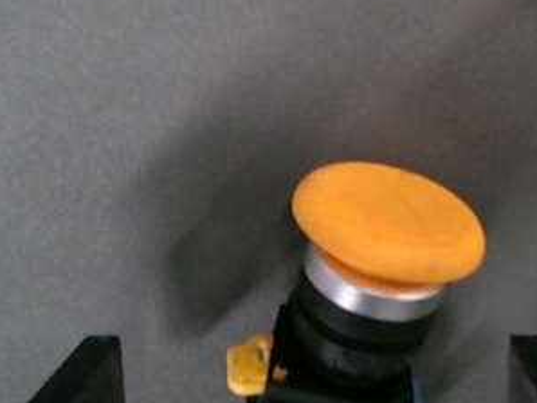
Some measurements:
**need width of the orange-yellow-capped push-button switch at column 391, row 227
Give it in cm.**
3.6

